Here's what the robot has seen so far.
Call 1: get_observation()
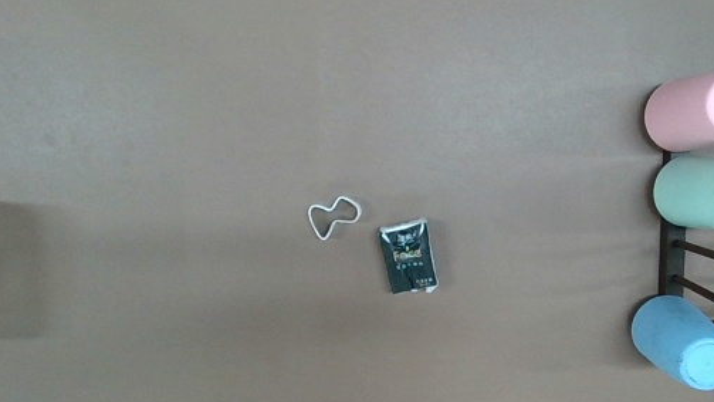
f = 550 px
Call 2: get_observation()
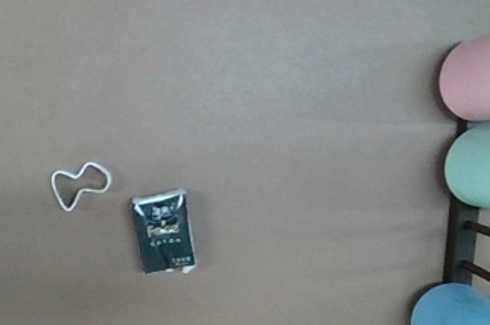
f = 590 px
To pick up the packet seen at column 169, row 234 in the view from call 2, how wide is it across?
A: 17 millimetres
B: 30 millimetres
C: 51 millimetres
C: 51 millimetres
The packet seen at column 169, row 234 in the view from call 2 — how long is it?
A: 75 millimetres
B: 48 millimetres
A: 75 millimetres
